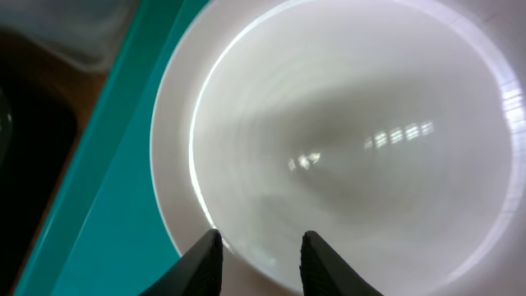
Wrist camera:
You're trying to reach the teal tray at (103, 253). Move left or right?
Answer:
Left.
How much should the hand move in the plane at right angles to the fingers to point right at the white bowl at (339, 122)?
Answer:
Right 1.5 inches, then up 1.1 inches.
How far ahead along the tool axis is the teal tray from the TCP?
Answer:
Roughly 2.3 inches.
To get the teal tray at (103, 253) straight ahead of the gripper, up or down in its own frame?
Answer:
Down.
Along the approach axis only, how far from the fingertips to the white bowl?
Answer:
Roughly 2.0 inches.
